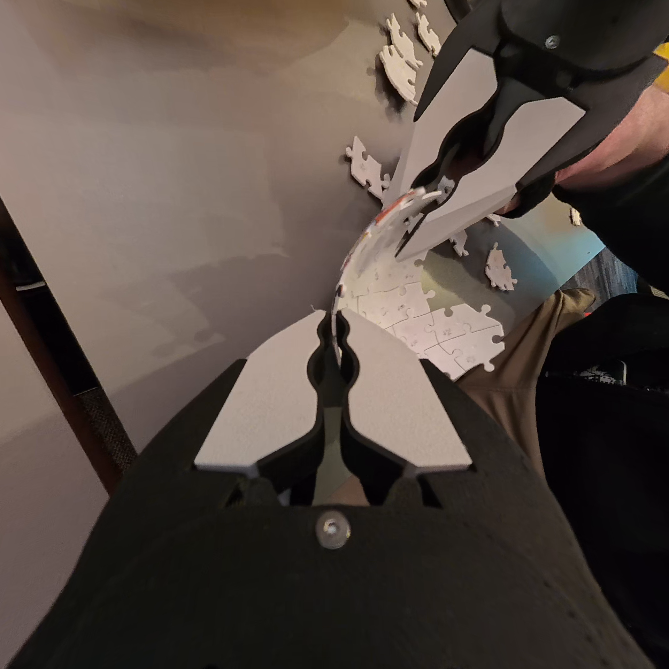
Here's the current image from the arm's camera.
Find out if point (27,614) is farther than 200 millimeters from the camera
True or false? False
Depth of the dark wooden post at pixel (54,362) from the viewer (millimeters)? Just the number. 112
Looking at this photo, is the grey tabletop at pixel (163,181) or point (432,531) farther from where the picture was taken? grey tabletop at pixel (163,181)
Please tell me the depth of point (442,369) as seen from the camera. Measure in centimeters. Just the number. 18.8
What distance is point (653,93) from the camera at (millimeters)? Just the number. 162
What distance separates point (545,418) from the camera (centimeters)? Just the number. 32.3
